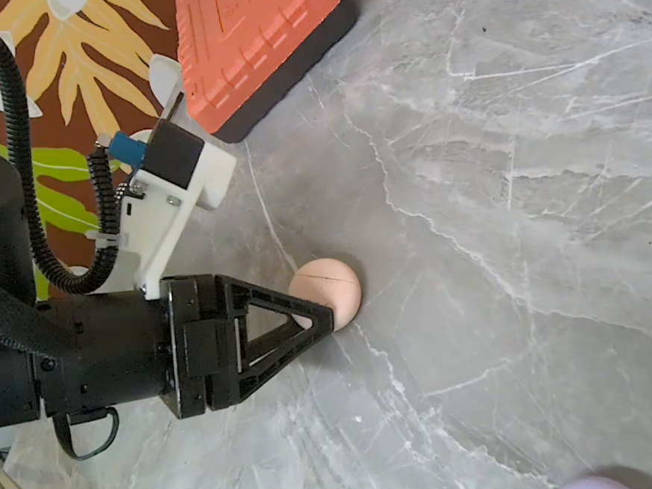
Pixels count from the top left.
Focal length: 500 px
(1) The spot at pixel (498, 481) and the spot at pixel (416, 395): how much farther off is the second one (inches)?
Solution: 2.1
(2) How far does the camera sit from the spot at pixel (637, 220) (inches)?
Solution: 9.5
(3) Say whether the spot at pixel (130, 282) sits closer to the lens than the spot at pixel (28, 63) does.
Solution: yes
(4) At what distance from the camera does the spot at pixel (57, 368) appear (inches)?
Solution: 10.2
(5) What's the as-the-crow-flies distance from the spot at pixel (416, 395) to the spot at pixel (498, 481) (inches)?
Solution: 2.6
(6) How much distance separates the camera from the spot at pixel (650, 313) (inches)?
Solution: 8.6
